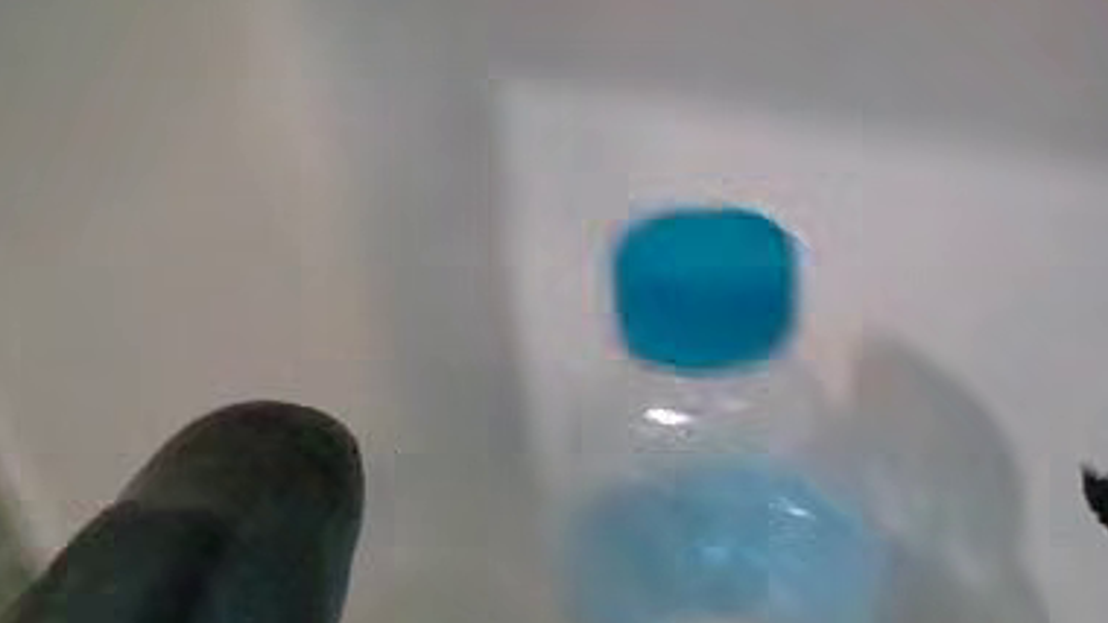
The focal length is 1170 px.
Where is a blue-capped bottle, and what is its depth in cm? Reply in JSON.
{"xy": [723, 554], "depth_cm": 19.2}
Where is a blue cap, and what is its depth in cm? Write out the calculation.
Location: (706, 273)
Edge pixels: (615, 289), (793, 289)
Size in pixels = 793 − 615 = 178 px
Physical size ≈ 2.8 cm
Depth = focal length × physical size / size in pixels = 1170 × 2.8 / 178 = 18.4 cm
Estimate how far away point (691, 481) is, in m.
0.194
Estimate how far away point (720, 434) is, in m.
0.191
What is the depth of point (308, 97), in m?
0.252
